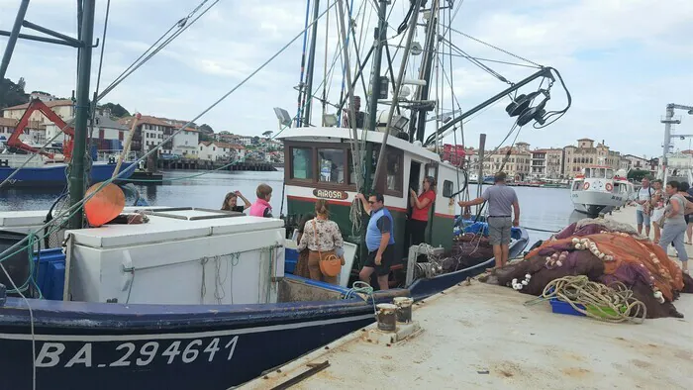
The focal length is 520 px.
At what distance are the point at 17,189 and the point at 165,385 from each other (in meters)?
40.0

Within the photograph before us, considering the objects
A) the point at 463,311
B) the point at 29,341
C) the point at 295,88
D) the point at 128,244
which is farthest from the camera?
the point at 295,88

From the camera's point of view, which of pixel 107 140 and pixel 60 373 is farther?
pixel 107 140

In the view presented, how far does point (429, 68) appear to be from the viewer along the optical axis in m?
9.37

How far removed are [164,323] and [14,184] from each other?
40.6 meters

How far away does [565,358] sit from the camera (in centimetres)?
426

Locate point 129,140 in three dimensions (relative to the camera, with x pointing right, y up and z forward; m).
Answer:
(-1.85, 0.47, 4.39)

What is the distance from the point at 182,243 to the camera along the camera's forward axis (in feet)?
13.7

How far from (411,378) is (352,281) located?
11.0 feet

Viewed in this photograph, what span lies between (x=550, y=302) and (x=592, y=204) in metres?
28.0

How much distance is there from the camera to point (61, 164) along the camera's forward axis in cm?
3997

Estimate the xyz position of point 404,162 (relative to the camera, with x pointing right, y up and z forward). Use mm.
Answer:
(823, 457, 7332)

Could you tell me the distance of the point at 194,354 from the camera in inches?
155

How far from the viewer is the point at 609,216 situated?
23.8m

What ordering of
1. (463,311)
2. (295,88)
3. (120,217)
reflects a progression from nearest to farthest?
(120,217) < (463,311) < (295,88)

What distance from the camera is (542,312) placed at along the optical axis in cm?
573

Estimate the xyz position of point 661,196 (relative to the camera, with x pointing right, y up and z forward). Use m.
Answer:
(6.41, -0.03, 10.48)

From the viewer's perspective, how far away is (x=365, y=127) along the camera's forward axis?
6.56m

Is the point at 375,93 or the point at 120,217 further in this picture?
the point at 375,93

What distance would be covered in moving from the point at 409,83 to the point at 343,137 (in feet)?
5.86

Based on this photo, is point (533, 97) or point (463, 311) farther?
point (533, 97)

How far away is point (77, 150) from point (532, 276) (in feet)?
17.4

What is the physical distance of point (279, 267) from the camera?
17.1ft
